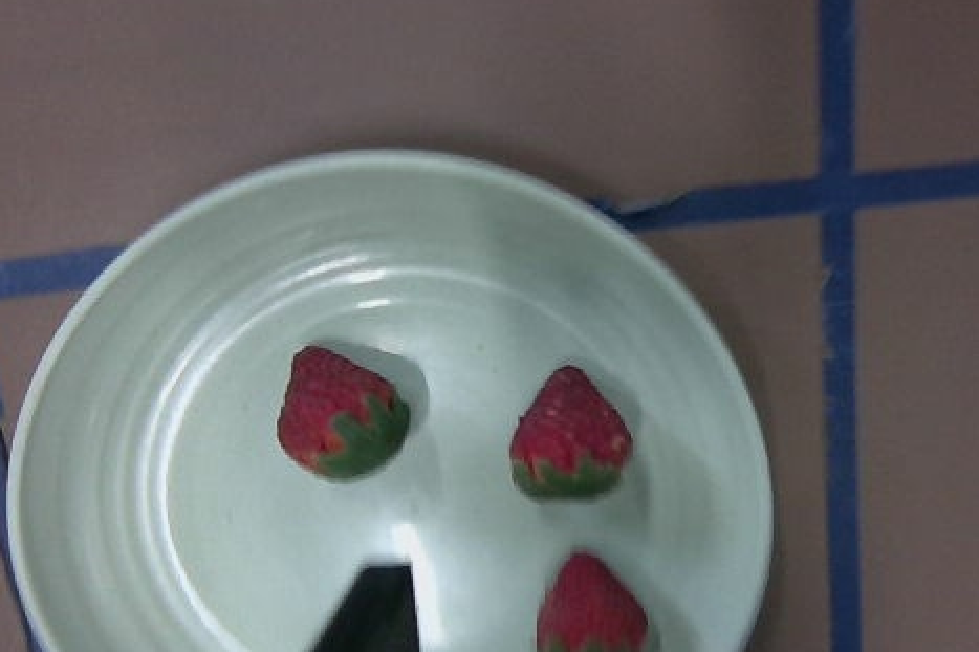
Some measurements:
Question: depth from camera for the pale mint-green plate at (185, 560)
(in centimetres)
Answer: 27.5 centimeters

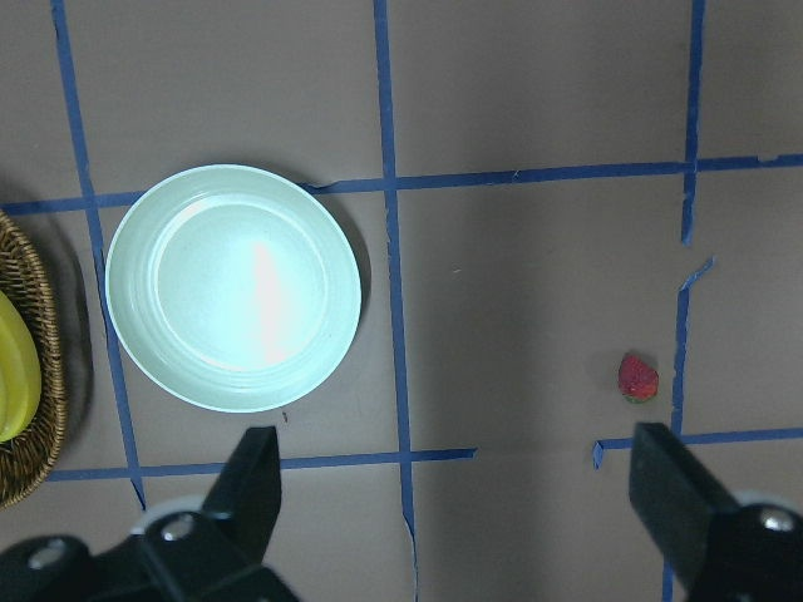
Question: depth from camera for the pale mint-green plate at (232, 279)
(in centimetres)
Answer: 47.4 centimeters

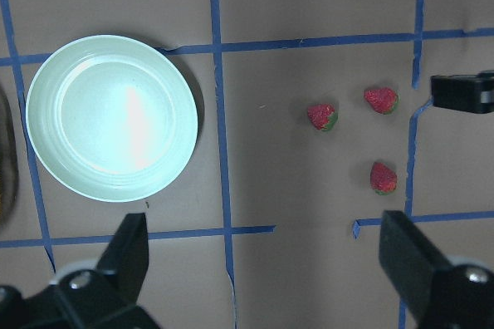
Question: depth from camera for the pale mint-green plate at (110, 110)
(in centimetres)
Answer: 46.6 centimeters

